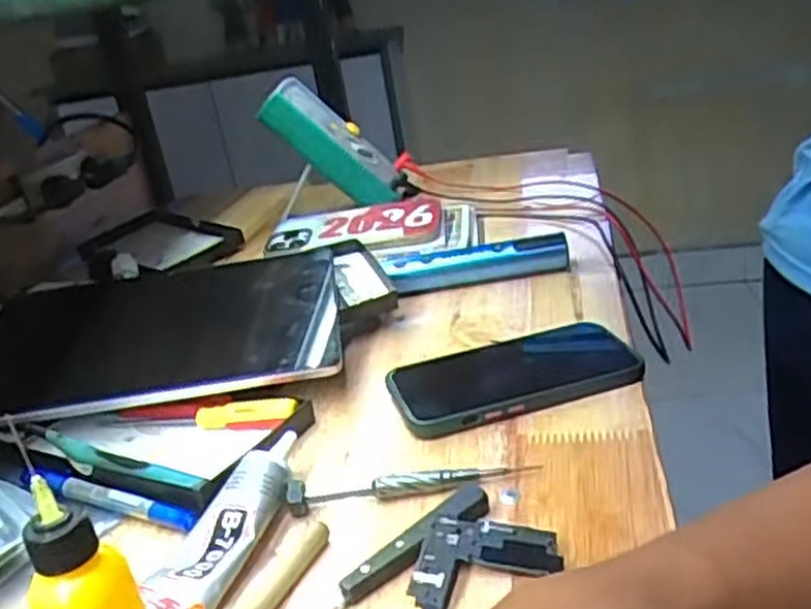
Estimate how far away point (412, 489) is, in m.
0.397
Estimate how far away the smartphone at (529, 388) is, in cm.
49.1
